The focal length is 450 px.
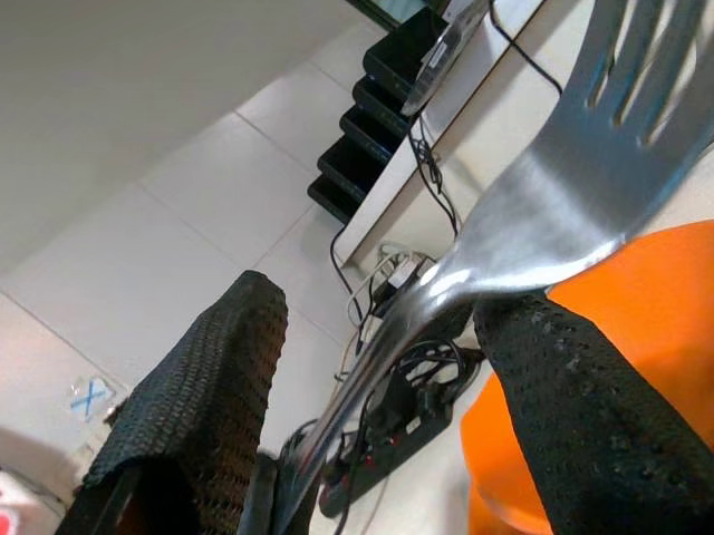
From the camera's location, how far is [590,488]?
6.0cm

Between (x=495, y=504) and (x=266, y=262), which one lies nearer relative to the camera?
(x=495, y=504)

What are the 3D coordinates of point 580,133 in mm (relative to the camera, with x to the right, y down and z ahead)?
(45, -26, 89)

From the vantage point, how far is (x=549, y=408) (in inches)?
2.75

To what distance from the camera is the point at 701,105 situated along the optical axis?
68mm

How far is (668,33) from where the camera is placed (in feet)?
0.237

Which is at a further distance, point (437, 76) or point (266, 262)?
point (266, 262)

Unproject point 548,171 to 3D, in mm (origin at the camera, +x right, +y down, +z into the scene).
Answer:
(40, -20, 94)

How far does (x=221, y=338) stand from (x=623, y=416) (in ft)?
0.192

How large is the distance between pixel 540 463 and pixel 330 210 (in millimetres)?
819

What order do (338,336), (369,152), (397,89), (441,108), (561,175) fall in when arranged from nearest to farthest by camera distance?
1. (561,175)
2. (441,108)
3. (397,89)
4. (369,152)
5. (338,336)

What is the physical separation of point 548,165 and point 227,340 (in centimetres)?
7.4

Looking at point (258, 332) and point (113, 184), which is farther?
point (113, 184)

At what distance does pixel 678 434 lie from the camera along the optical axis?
5.6cm

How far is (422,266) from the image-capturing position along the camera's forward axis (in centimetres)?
69.5

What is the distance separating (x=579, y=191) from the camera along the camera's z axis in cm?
8.7

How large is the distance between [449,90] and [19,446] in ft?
2.488

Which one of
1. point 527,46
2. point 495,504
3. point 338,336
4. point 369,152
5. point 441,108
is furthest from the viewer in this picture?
point 338,336

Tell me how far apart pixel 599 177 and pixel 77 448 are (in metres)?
0.789

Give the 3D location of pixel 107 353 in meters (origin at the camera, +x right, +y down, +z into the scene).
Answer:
(-0.410, 0.148, 0.725)

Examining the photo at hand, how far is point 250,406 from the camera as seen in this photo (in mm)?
72

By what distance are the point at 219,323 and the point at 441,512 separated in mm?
398

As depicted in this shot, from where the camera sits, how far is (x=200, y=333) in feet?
0.231
